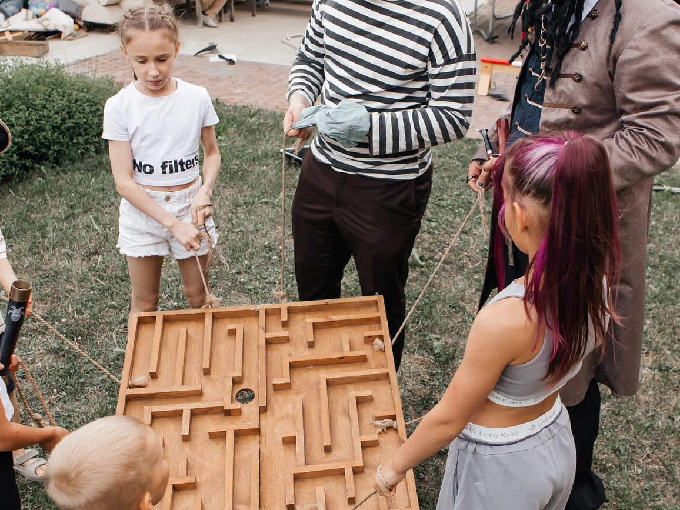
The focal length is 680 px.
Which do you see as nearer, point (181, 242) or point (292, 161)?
point (181, 242)

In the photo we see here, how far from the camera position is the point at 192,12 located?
10378 millimetres

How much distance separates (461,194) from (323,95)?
110 inches

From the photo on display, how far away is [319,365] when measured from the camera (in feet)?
7.58

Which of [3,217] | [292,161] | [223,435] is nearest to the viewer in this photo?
[223,435]

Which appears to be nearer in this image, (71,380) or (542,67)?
(542,67)

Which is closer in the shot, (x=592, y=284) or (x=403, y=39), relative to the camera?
(x=592, y=284)

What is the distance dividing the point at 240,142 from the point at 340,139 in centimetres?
365

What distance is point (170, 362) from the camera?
2.29 m

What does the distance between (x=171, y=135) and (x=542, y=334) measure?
1.73 m

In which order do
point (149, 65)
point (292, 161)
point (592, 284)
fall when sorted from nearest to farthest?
point (592, 284) < point (149, 65) < point (292, 161)

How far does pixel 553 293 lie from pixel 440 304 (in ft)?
8.25

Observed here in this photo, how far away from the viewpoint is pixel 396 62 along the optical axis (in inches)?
90.4

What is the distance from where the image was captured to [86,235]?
4.43 m

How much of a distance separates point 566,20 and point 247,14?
32.4 feet

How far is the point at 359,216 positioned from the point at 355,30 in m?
0.66

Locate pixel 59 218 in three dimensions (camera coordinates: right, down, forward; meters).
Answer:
(-1.91, -0.25, 4.60)

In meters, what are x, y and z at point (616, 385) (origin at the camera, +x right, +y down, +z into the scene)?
(0.88, 0.41, 2.23)

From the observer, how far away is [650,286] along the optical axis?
416cm

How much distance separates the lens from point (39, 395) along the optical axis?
2336 mm

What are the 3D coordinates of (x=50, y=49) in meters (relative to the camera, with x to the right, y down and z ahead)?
(-3.57, -2.53, 8.25)

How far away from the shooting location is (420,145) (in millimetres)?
2352

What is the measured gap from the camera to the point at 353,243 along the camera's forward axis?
256cm
